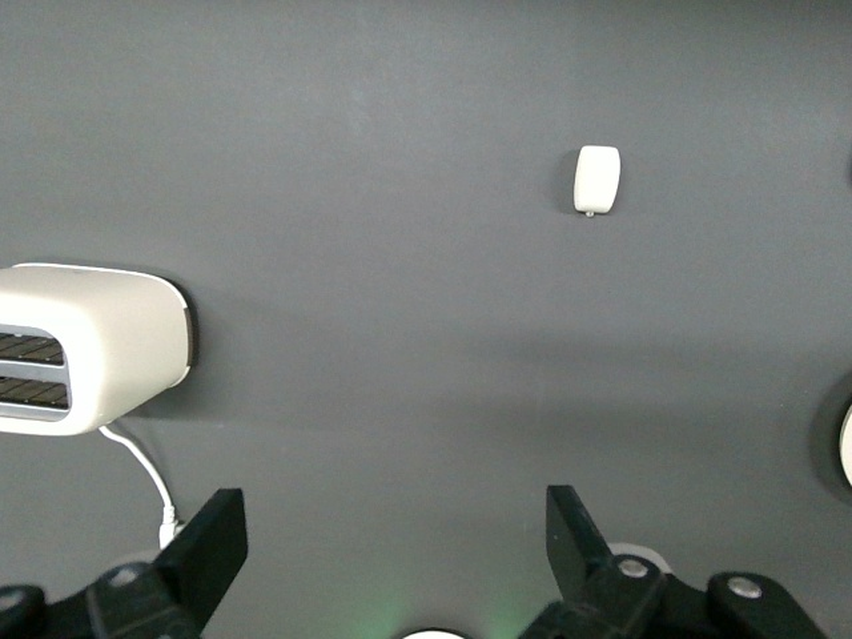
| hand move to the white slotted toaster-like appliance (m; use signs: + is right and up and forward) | [-0.282, +0.016, +0.274] |
